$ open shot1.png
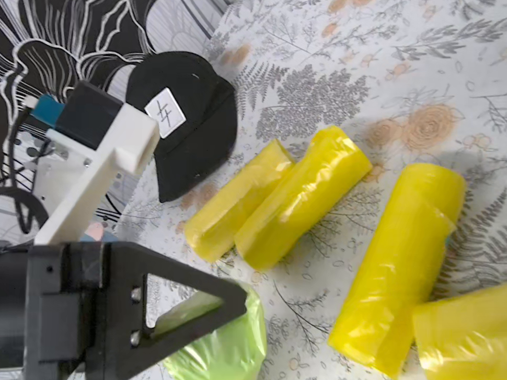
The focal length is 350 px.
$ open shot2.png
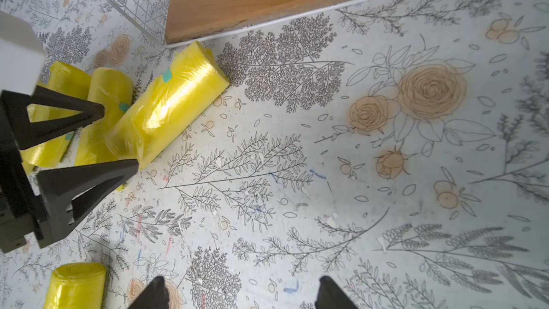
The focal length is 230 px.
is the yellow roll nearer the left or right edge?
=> left
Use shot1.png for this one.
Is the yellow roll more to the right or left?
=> right
